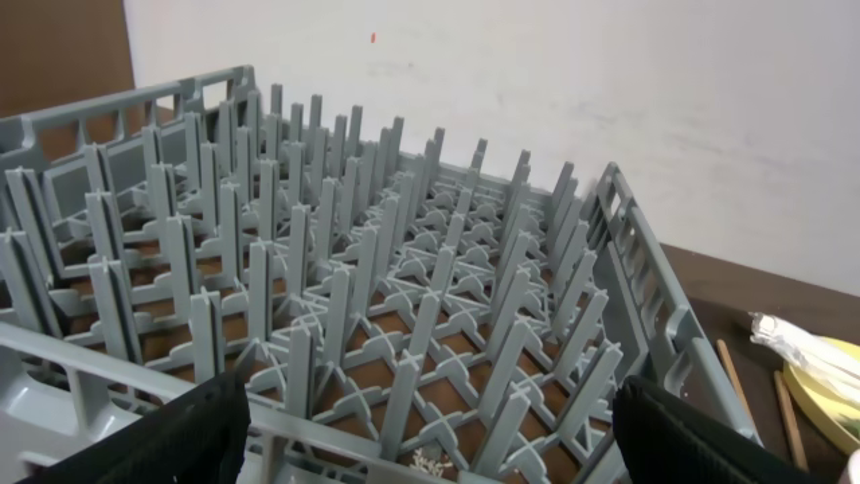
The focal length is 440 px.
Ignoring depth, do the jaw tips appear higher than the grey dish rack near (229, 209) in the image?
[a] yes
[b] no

[b] no

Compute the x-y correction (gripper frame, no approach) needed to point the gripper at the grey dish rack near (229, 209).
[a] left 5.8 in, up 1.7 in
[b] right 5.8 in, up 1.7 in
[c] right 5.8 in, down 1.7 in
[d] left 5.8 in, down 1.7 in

[d] left 5.8 in, down 1.7 in

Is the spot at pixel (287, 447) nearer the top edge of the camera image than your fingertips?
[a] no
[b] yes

[a] no

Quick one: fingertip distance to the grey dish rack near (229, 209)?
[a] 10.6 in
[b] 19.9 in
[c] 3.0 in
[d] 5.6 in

[a] 10.6 in

